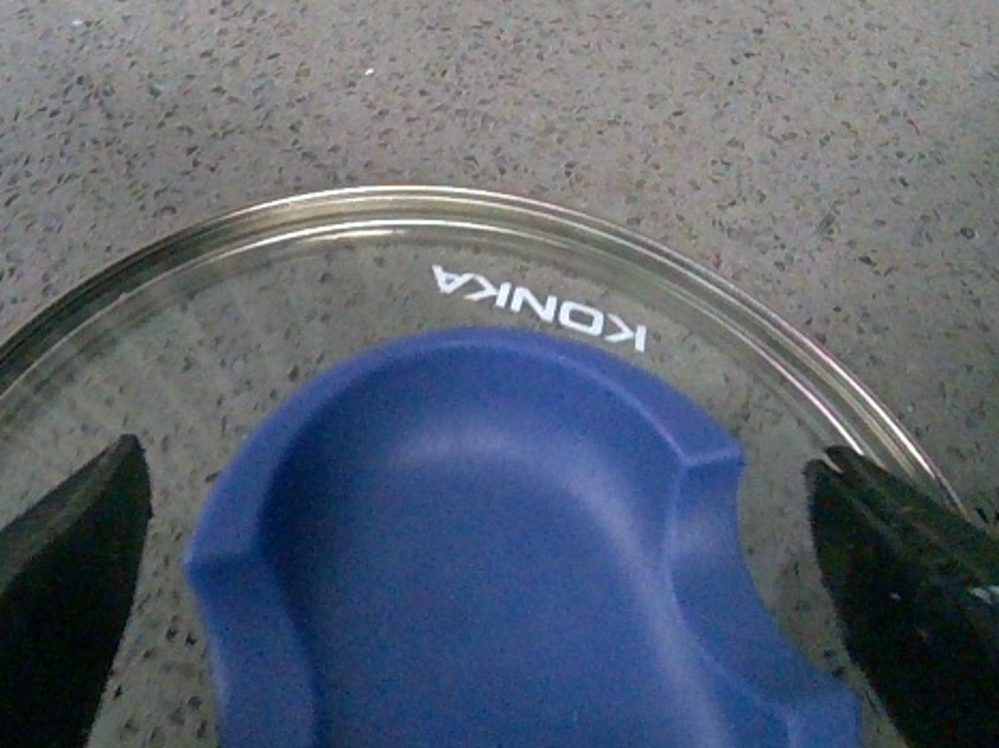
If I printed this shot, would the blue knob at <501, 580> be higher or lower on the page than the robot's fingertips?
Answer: The blue knob at <501, 580> is lower in the shot.
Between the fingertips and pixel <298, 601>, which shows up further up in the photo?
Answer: In the photo, the fingertips appear further up.
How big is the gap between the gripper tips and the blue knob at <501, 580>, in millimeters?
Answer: Around 22 mm to the blue knob at <501, 580>.
